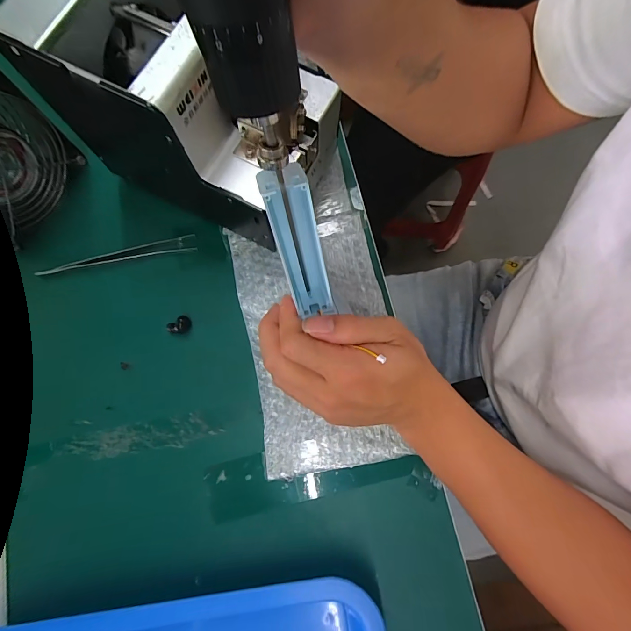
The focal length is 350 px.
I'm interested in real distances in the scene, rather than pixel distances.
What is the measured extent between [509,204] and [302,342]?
1.034m

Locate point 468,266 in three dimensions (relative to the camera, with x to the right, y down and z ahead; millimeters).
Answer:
(218, -69, 500)

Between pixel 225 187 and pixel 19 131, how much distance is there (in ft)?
0.609

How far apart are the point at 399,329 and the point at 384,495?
14.1cm

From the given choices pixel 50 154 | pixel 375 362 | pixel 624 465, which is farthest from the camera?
pixel 50 154

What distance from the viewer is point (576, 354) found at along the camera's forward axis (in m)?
0.267

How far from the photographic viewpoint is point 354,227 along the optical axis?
1.095 ft

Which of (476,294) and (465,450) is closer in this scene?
(465,450)

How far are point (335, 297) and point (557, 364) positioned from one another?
0.610 ft

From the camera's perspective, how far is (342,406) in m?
0.234

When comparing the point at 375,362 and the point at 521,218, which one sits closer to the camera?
the point at 375,362

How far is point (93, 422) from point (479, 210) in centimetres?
107.4

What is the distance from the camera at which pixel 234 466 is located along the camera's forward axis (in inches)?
11.34

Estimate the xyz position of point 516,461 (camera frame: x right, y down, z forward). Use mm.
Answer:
(148, 107, 259)

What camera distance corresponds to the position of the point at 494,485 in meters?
0.251

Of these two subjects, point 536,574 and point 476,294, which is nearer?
point 536,574

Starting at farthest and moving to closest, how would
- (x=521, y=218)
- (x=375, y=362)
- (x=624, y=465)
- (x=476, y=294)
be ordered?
(x=521, y=218) → (x=476, y=294) → (x=624, y=465) → (x=375, y=362)

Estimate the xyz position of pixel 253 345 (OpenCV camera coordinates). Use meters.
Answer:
(-0.053, 0.026, 0.300)

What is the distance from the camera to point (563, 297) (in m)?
0.294

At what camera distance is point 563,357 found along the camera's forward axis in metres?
0.278

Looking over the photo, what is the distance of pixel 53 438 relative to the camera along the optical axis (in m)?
0.293

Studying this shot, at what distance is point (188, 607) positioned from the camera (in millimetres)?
234

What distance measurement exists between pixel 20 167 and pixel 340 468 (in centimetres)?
36.7
